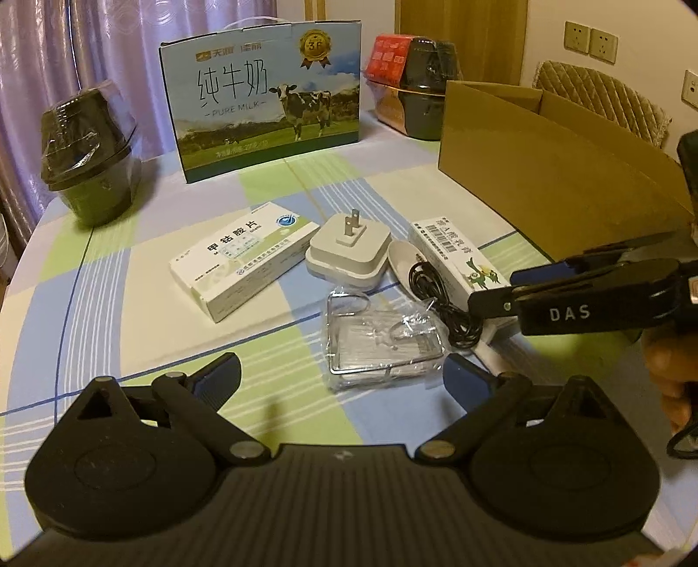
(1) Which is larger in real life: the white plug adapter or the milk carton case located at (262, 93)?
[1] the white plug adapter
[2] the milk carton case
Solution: [2]
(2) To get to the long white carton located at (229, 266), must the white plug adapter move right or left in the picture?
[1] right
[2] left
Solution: [2]
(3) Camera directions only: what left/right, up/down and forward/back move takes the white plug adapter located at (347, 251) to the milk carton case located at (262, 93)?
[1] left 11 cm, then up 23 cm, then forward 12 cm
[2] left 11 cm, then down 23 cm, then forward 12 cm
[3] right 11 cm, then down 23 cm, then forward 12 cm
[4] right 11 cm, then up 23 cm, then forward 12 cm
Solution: [1]
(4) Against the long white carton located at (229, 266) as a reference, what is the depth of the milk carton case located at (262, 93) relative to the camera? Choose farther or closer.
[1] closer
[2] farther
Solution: [2]
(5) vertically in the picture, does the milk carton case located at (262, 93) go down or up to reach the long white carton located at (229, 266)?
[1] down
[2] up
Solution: [1]
